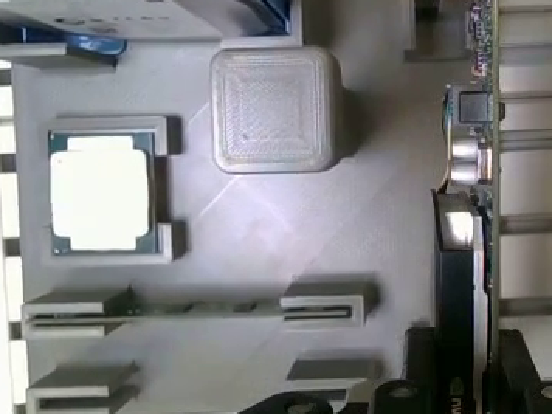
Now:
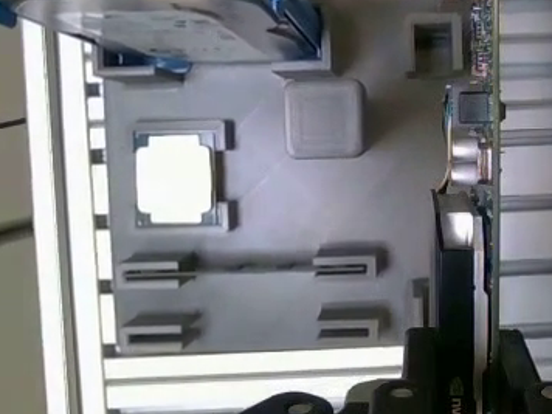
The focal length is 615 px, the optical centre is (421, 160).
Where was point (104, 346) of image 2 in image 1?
[16, 407]
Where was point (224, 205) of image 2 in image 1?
[166, 227]
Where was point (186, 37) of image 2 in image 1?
[96, 0]
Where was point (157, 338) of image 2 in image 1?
[76, 404]
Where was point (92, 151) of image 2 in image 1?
[0, 156]
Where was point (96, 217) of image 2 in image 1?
[6, 241]
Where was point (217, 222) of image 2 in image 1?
[158, 249]
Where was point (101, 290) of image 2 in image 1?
[12, 335]
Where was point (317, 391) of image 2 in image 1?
out of view
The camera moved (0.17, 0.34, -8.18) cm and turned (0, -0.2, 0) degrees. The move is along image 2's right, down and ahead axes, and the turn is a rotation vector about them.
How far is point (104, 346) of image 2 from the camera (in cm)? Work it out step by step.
In image 1: (16, 407)
Lens distortion: too large to triangulate
Estimated depth ~ 36.8 cm
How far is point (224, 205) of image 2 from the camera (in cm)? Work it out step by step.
In image 1: (166, 227)
Lens distortion: small
With the camera's turn undone = (166, 227) rotated by (0, 0.2, 0) degrees = (169, 227)
Shift in x = 169 - 224 = -55 px
Pixels from centre = 169 - 421 = -252 px
Depth = (focal length * move right - pixels from centre * move ahead) / shift = (615 * 0.17 - (-252) * (-8.18)) / (-55) = (104.55 - 2061.36) / (-55) = -1956.81 / (-55) = 35.6 cm
